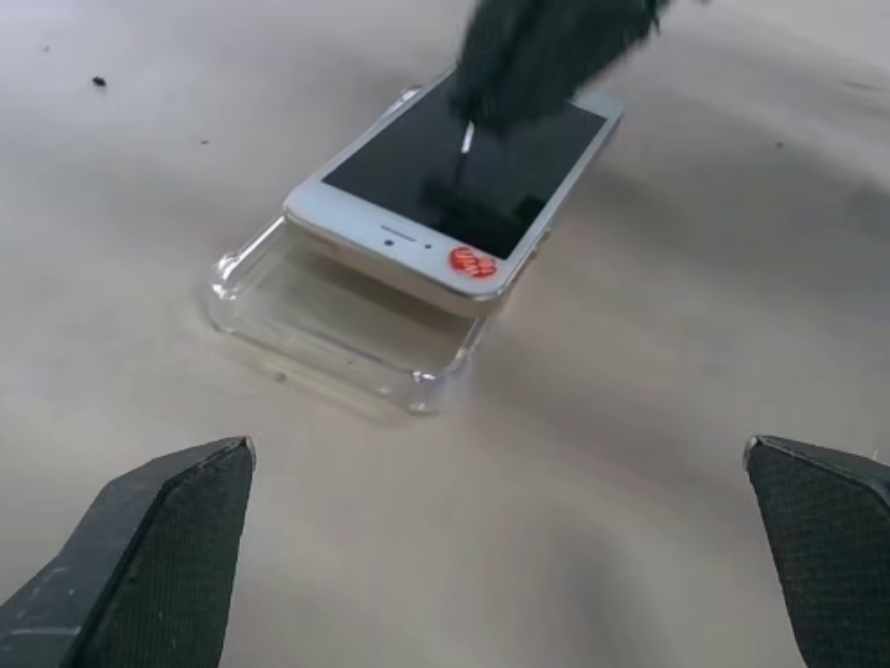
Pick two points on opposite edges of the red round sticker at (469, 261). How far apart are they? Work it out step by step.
Actual size ≈ 1.0 cm
Edges: (450, 253), (493, 273)
Size in pixels = sqrt((493 - 450)^2 + (273 - 253)^2) = 47 px
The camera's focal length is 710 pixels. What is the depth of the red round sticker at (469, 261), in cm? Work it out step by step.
Distance from the camera = focal length * actual size / size in pixels = 710 * 1.0 / 47 = 15.1 cm
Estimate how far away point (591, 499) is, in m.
0.136
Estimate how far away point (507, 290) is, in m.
0.156
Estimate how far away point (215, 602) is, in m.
0.084
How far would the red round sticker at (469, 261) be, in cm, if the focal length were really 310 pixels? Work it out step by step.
Distance from the camera = focal length * actual size / size in pixels = 310 * 1.0 / 47 = 6.6 cm
